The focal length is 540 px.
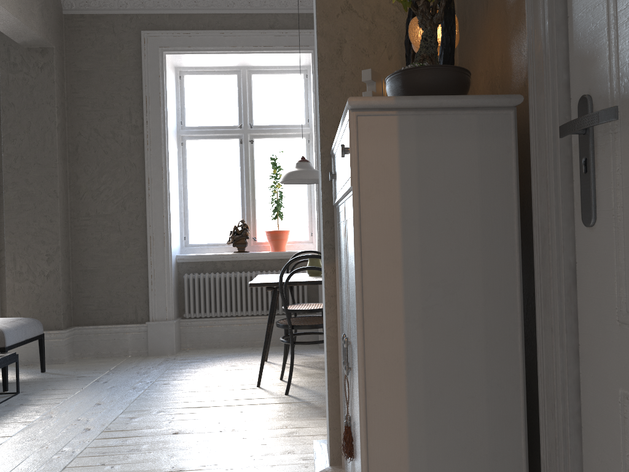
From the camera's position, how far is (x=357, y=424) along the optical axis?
122 centimetres

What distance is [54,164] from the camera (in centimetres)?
476

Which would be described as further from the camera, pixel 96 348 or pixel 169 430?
pixel 96 348

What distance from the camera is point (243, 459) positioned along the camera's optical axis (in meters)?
2.53

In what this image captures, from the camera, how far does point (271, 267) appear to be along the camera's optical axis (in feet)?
17.4

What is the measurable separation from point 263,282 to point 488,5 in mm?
2633

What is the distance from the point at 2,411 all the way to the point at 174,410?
111cm

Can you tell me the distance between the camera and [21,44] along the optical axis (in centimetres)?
469

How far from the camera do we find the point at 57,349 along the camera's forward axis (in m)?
4.74

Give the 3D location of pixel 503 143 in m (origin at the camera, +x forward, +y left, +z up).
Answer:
(1.11, -0.34, 0.19)

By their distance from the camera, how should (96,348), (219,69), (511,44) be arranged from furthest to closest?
(219,69), (96,348), (511,44)

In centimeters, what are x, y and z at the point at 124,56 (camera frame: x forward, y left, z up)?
(500, 197, 165)

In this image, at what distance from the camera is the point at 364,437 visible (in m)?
1.08

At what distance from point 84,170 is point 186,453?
328 centimetres

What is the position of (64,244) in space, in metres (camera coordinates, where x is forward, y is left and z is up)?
(4.84, 2.44, -0.07)

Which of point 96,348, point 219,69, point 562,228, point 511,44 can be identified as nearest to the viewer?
point 562,228

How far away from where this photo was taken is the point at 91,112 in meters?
4.98

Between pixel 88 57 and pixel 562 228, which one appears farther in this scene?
pixel 88 57

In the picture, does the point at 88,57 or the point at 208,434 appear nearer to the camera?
the point at 208,434

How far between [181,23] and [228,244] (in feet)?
6.99

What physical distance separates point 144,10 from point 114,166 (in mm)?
1465

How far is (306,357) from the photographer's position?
185 inches

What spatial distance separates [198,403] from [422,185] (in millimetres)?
2815
